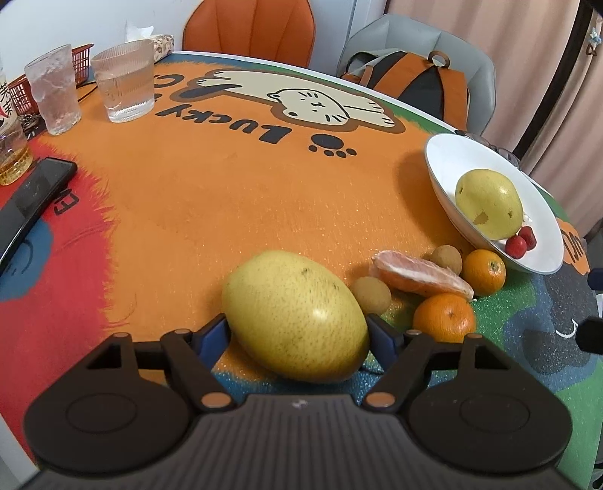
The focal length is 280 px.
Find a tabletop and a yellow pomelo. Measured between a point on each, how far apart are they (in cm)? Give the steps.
Tabletop: pixel (226, 195), depth ~ 22.9 cm
Yellow pomelo: pixel (296, 315), depth ~ 11.2 cm
Gap across the image ~ 9.4 cm
Depth gap = 22.9 - 11.2 = 11.7 cm
Distance = sqrt(gap across the image**2 + depth gap**2) = sqrt(9.4**2 + 11.7**2) = 15.0 cm
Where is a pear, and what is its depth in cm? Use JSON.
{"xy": [487, 203], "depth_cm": 20.0}
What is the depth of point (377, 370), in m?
0.16
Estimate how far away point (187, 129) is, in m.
0.28
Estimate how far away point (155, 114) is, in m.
0.30
